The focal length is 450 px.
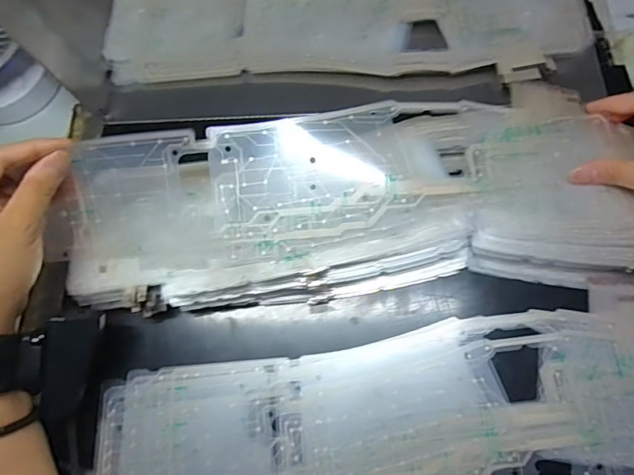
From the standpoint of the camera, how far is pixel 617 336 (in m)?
0.318

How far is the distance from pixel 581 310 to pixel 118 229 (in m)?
0.353

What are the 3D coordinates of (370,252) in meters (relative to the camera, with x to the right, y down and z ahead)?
(0.040, 0.011, 0.329)

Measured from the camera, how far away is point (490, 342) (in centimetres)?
33.1

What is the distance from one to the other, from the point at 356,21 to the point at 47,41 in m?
0.265

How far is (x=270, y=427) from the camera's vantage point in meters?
0.335

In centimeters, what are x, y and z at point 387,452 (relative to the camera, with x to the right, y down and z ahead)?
(5.0, 15.0, 31.7)

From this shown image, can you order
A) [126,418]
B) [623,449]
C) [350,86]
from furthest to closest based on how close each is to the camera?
[350,86] → [126,418] → [623,449]

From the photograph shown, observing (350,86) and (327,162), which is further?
(350,86)

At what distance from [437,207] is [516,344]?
0.391 feet

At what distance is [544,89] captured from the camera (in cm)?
35.8

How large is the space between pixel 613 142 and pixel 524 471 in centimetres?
25.9

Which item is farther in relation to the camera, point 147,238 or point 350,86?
point 350,86

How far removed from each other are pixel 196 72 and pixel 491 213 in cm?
30.9

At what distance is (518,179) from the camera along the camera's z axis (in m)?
0.333

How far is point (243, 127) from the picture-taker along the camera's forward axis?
0.335 metres

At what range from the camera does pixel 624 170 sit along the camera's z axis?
1.008 feet

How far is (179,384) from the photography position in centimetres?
35.4

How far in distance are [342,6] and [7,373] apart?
0.405 metres

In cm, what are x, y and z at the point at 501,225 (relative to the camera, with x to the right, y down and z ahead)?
(14.0, -0.9, 32.9)

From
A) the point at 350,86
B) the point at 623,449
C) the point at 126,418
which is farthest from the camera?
the point at 350,86

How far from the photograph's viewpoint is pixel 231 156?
336 mm

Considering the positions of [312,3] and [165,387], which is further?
[312,3]
